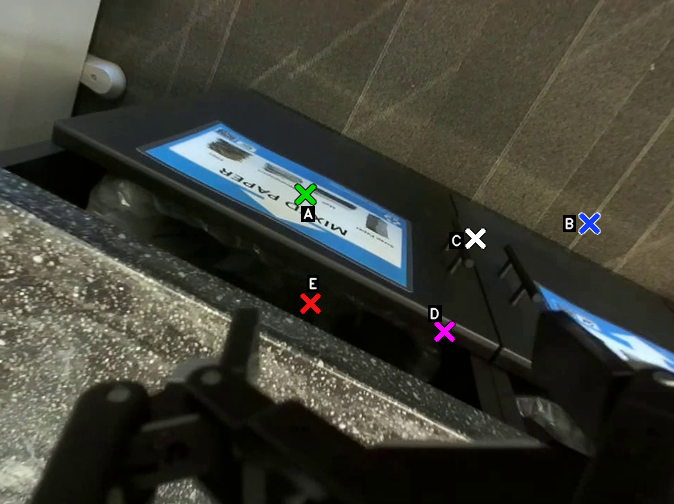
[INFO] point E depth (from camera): 0.525 m
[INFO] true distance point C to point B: 0.430 m
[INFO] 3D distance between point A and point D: 0.223 m
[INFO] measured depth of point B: 1.082 m
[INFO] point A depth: 0.588 m
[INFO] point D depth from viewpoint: 0.476 m
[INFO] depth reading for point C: 0.781 m
